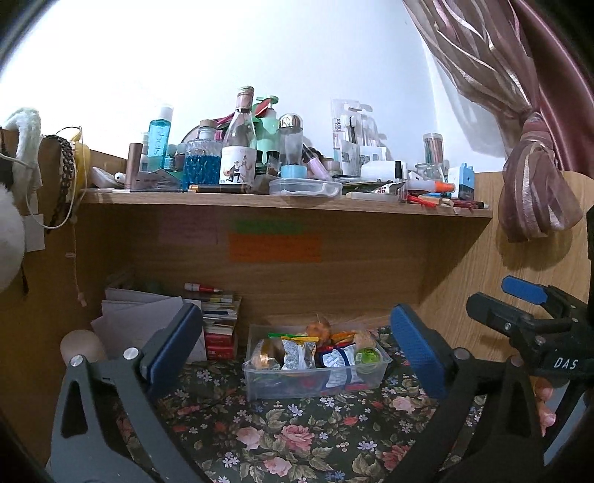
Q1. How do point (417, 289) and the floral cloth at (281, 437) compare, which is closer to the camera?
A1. The floral cloth at (281, 437).

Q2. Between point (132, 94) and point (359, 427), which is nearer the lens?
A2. Point (359, 427).

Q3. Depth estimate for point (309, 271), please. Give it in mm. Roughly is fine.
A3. Approx. 525 millimetres.

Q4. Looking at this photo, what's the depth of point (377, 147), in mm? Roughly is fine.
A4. Approx. 456 millimetres.

